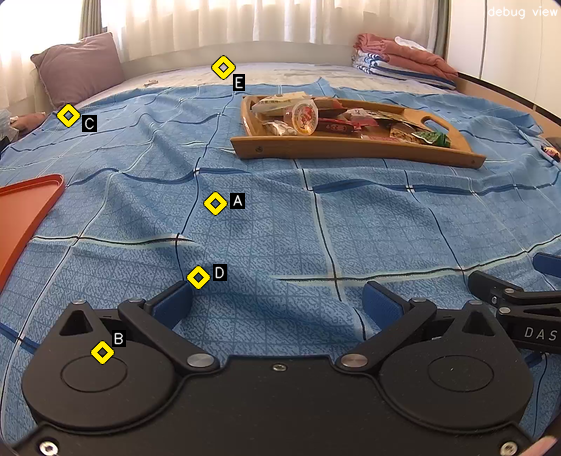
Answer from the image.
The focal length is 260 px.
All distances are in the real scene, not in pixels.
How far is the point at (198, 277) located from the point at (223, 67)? Around 1.385 metres
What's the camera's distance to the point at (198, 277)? Around 0.148 metres
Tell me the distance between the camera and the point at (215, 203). Around 0.211 metres
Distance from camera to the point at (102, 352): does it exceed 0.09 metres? No
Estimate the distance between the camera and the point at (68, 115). Around 0.619 metres
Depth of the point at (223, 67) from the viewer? Around 1.208 metres
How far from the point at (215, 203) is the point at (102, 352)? Around 0.166 metres
